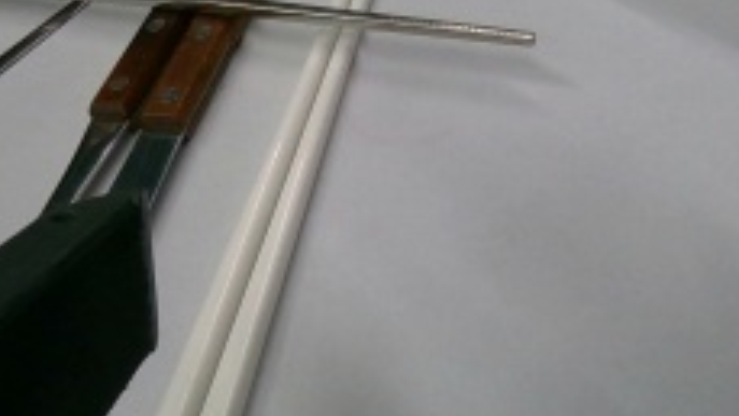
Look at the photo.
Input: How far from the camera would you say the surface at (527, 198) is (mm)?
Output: 163 mm
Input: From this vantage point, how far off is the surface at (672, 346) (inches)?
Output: 5.3 in
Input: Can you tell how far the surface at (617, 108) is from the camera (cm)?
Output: 17.4 cm
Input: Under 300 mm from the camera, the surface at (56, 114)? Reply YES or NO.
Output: YES
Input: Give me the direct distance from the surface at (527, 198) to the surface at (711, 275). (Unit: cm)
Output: 4.3 cm
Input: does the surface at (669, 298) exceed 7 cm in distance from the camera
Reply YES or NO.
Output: YES
